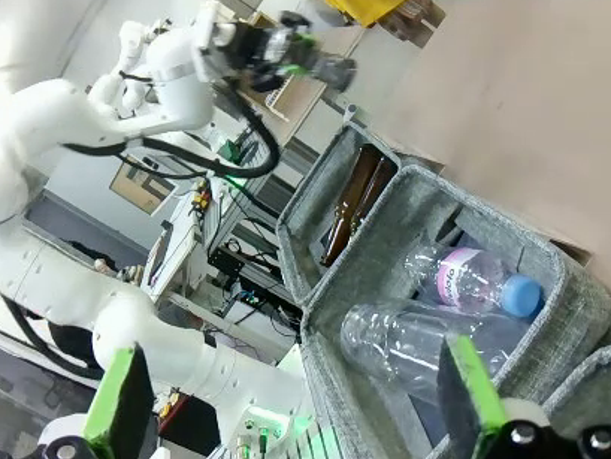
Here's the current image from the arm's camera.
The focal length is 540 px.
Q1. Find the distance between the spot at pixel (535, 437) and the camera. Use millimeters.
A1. 102mm.

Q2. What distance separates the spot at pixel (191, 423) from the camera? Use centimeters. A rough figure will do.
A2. 225cm.

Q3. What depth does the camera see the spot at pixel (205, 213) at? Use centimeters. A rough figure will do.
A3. 269cm.

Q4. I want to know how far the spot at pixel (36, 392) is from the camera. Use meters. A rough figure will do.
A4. 3.37m.

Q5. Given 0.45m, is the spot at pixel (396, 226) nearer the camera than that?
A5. No.

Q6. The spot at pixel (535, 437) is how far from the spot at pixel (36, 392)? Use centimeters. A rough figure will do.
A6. 395cm.

